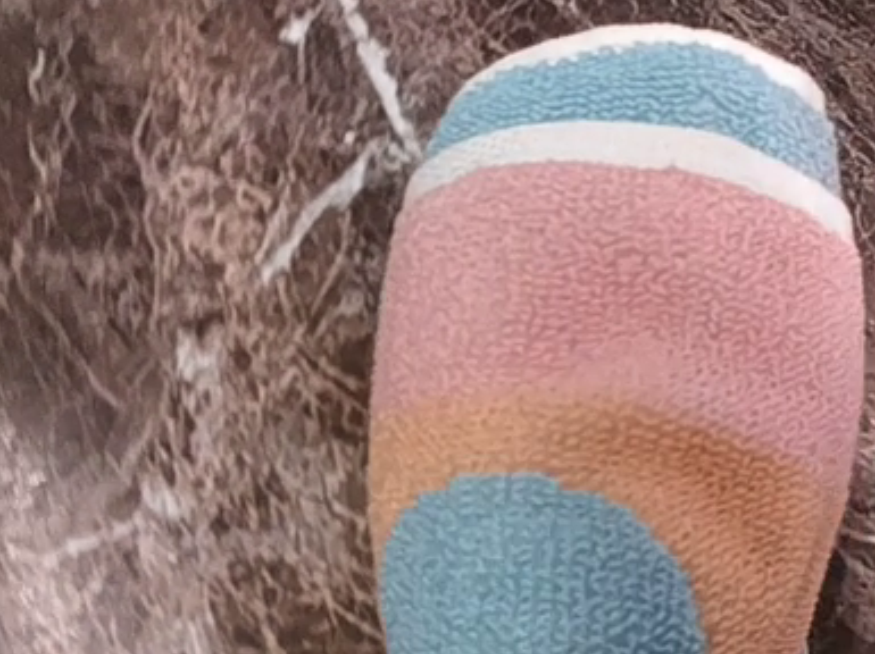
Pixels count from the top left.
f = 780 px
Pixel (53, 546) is 0.0 centimeters above the table.
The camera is 12.7 centimeters above the table.
